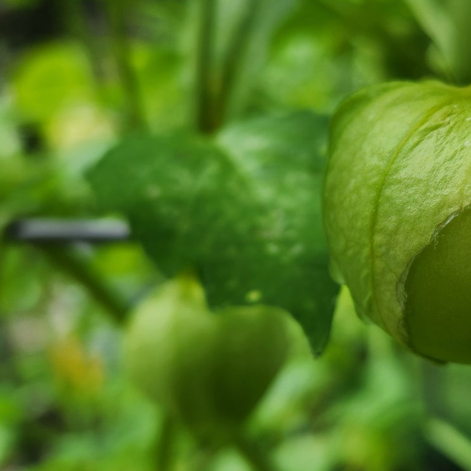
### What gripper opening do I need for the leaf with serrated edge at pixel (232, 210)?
I'd say 1.3 in.

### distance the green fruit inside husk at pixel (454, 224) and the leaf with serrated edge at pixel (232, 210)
Around 2.6 in, point to point.

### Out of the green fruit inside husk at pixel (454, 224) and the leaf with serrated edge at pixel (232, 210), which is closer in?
The green fruit inside husk is closer to the camera.

